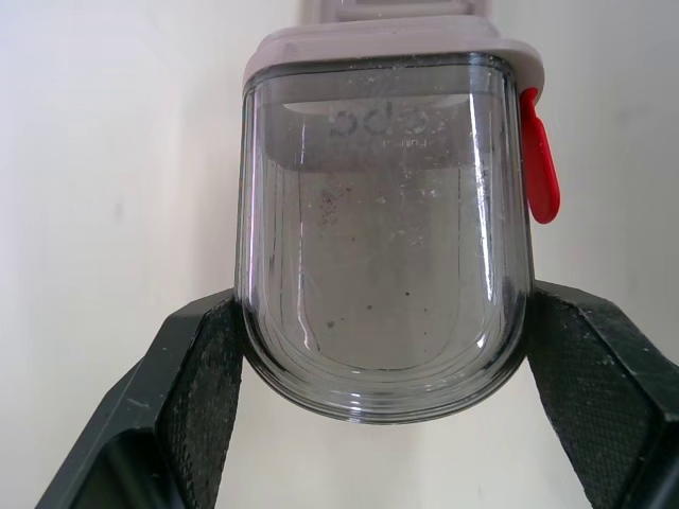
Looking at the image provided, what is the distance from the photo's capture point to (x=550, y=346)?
8.4cm

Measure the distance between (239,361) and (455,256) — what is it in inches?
2.13

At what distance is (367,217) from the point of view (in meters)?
0.089

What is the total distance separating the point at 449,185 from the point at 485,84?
0.023 m

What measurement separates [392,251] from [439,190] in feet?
0.053

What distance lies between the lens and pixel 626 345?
0.064 m

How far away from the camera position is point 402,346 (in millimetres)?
89

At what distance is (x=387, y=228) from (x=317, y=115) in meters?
0.029

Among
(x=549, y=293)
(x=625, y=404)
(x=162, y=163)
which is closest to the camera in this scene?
(x=625, y=404)

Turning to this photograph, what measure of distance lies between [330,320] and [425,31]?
0.065m

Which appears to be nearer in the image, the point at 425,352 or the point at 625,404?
the point at 625,404

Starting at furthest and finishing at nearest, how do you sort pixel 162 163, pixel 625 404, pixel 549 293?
pixel 162 163 > pixel 549 293 > pixel 625 404

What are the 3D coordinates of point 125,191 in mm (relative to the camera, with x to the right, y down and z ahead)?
(-88, -26, 168)

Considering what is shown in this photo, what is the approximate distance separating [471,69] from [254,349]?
7.7cm

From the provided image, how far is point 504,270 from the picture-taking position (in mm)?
86

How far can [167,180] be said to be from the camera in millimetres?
164

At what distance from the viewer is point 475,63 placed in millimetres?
87

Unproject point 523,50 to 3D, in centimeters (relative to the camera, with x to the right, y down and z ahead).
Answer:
(3.9, -4.4, 8.9)

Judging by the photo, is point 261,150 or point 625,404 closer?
point 625,404

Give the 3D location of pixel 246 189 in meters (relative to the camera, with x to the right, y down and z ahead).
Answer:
(-0.022, -0.015, 0.097)

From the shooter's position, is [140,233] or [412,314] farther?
[140,233]

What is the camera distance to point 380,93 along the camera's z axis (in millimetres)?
89

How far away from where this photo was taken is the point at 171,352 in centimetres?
6.7
